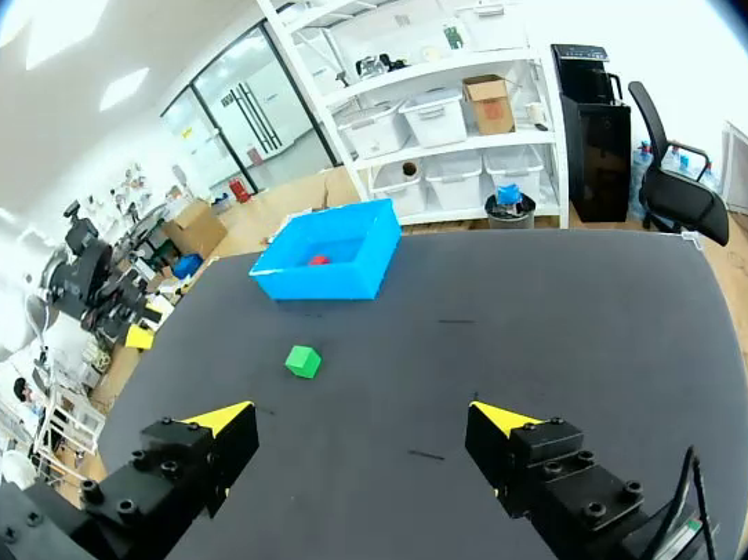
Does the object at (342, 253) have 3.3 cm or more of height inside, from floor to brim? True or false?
True

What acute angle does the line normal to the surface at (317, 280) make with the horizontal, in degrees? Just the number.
2

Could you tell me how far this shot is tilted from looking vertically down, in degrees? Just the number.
52

